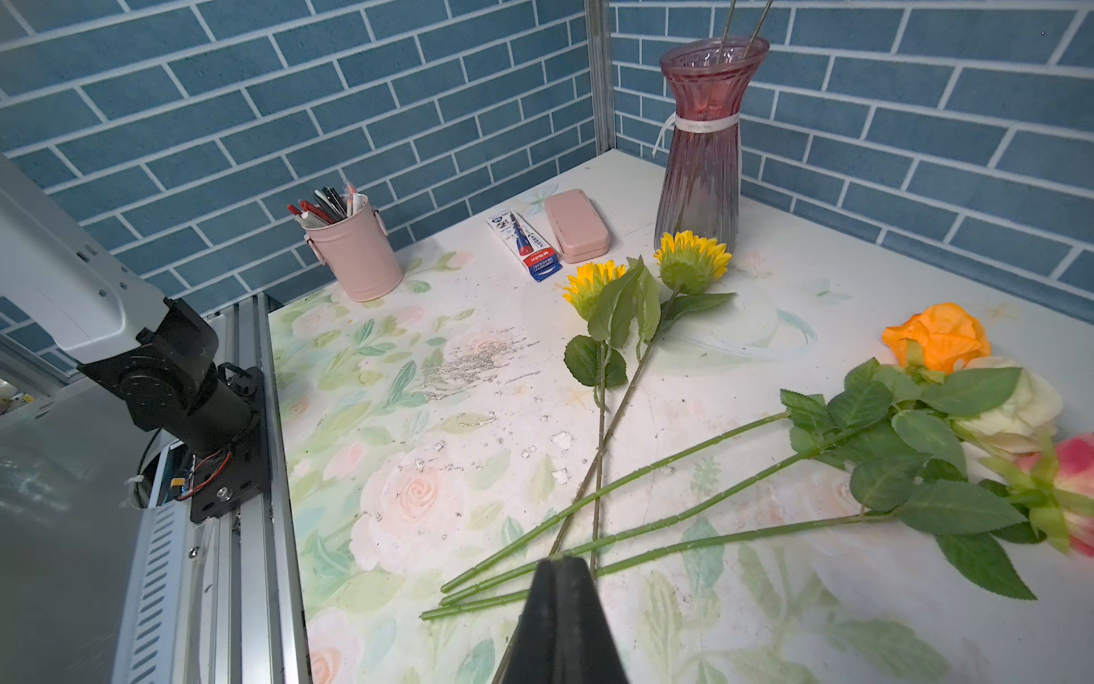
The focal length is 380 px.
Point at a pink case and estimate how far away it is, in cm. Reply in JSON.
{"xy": [579, 226], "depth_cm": 57.2}
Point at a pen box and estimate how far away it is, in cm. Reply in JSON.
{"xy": [530, 248], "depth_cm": 57.9}
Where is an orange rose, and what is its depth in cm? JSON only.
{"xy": [951, 336], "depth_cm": 32.1}
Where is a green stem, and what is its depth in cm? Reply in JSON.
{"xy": [628, 478], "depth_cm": 32.2}
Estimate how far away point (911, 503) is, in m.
0.259
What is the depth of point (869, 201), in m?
0.490
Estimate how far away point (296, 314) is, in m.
0.595
